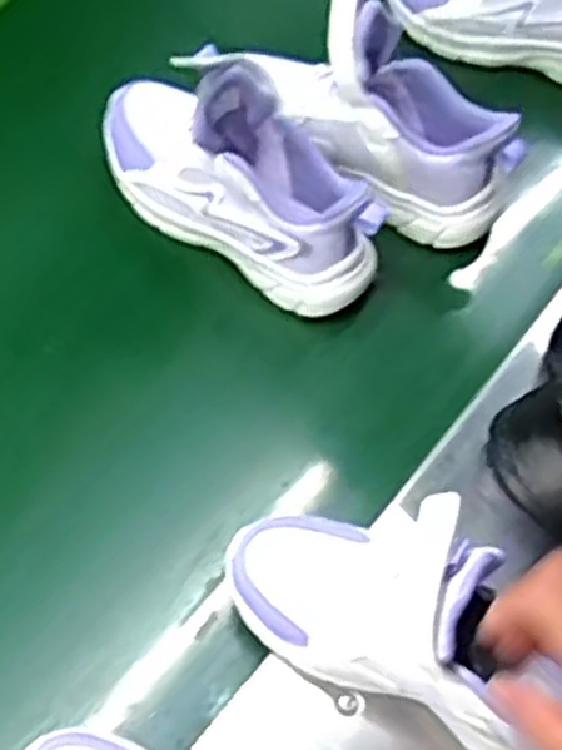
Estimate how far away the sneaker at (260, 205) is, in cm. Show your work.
Opposite edges: (137, 79), (347, 308)
Actual size parallel to the image plane ~ 23.2 cm
Size in pixels = sqrt((347 - 137)**2 + (308 - 79)**2) = 311 px
Focal length ~ 950 px
Depth = focal length * actual size / size in pixels = 950 * 23.2 / 311 = 70.9 cm
